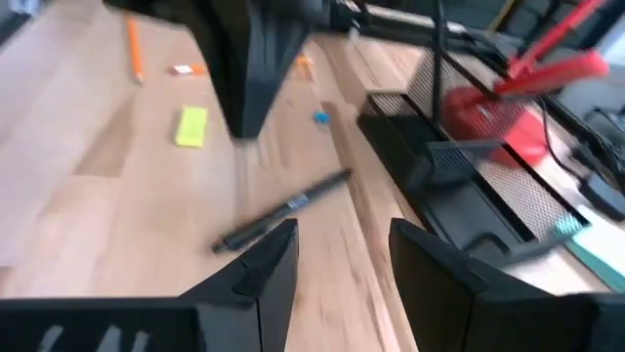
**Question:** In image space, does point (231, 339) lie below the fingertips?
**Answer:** Yes.

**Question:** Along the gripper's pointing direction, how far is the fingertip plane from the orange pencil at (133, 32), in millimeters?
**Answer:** 313 millimeters.

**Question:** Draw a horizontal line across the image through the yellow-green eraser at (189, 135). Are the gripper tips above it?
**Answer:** No.

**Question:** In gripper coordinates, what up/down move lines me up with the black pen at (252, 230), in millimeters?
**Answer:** Down by 59 millimeters.

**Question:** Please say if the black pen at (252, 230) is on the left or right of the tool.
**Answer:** Left.

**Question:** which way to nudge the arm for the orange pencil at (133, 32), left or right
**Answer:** Left.

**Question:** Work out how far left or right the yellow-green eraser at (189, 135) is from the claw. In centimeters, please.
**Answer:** Left by 12.5 centimeters.

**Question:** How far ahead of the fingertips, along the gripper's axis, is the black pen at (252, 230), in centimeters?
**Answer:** 10.1 centimeters.

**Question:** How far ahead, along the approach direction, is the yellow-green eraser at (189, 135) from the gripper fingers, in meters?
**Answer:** 0.178 meters.

